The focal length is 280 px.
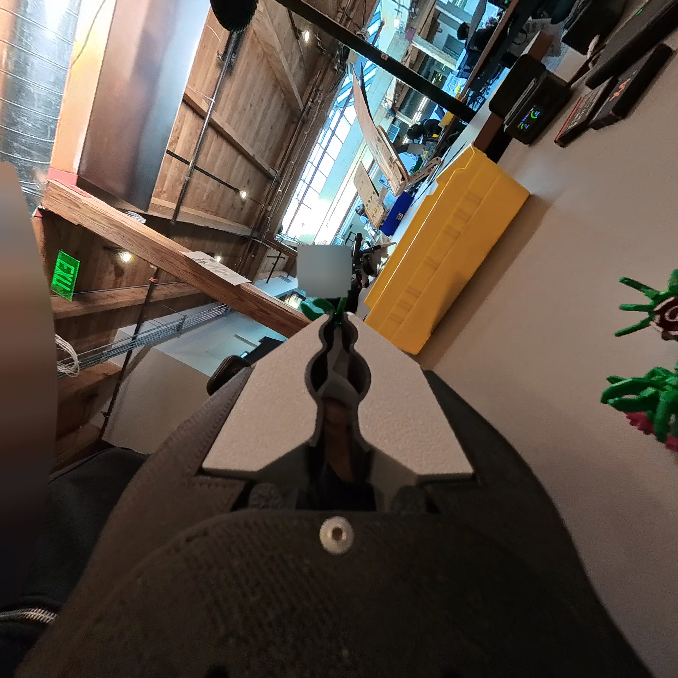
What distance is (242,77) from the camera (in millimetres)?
3863

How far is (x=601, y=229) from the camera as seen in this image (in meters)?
0.22

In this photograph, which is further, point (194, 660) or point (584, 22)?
point (584, 22)

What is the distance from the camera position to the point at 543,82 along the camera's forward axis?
406mm

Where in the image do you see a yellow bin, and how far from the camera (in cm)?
(447, 256), 39.7 cm

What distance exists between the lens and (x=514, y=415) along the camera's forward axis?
0.678 ft

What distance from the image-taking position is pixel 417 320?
1.412 feet

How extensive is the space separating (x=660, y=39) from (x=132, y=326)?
5344 mm

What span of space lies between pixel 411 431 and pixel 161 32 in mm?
2783

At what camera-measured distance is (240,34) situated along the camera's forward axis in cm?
290.2

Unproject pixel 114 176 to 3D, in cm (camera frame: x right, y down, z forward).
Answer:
(-158.8, -114.8, 201.3)

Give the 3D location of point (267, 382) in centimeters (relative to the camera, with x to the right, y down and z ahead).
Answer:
(-2.2, 1.4, 8.9)

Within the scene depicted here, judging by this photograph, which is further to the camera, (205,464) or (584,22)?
(584,22)

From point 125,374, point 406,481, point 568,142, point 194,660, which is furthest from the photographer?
point 125,374

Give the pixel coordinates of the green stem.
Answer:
(340, 309)

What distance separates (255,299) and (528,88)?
175.1 centimetres

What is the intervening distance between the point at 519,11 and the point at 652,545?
2.70 meters

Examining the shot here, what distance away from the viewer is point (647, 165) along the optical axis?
0.21 m

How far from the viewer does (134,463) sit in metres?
0.36
